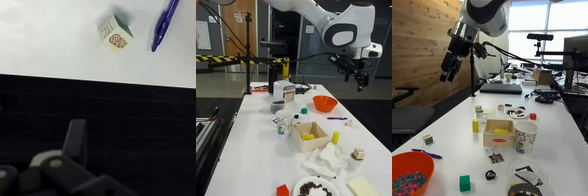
(1) Please give distance of the purple pen at (174,0) from the surface at (136,189). Answer in m. Leave out the unit.
Solution: 1.92
(2) Depth estimate for the purple pen at (174,0), please. Answer in m. Leave out the unit.
Solution: 0.40
(3) Find the real distance, not the image one, between the surface at (37,112) and the surface at (114,109). Answer in m. Leave out the unit.
Solution: 0.38
(4) How far off is the surface at (114,109) from whoever took this picture? Answer in m. Leave out the unit.
Solution: 1.58
(5) the surface at (93,48) vs the surface at (133,178), which is further away
Solution: surface at (133,178)
